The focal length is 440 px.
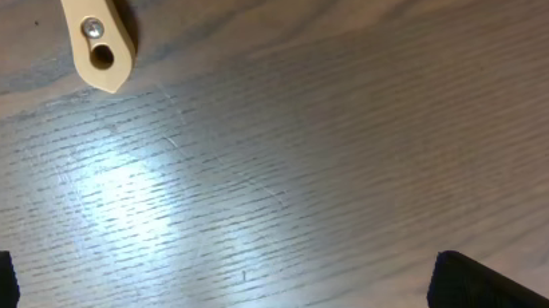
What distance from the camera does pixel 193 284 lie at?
0.856ft

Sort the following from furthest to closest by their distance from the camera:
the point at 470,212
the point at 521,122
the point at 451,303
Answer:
the point at 470,212, the point at 521,122, the point at 451,303

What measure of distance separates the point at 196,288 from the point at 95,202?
82 mm

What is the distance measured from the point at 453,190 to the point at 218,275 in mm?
143

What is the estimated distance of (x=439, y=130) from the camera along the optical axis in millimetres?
241

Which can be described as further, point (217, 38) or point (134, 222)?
point (134, 222)

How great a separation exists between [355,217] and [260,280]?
0.225ft

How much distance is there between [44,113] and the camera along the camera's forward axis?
19.7 centimetres

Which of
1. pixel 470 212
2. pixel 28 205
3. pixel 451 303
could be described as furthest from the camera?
pixel 470 212

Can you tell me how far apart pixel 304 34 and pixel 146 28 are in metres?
0.07

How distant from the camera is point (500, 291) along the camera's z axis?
80 mm

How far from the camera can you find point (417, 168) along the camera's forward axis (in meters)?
0.25

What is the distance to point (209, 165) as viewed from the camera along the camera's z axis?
226mm

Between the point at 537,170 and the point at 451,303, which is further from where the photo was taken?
the point at 537,170

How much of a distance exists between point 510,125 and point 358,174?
8.5cm

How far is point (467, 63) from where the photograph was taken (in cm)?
22.6

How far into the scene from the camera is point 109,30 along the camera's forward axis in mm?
171

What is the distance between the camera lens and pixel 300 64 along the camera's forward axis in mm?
210

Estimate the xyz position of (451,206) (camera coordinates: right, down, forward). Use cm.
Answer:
(10.1, 3.0, 26.6)

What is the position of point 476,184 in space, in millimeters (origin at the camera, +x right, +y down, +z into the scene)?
(112, 16, 262)

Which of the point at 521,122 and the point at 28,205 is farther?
the point at 521,122

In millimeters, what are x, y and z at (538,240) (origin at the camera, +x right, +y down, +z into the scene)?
(160, 52, 289)
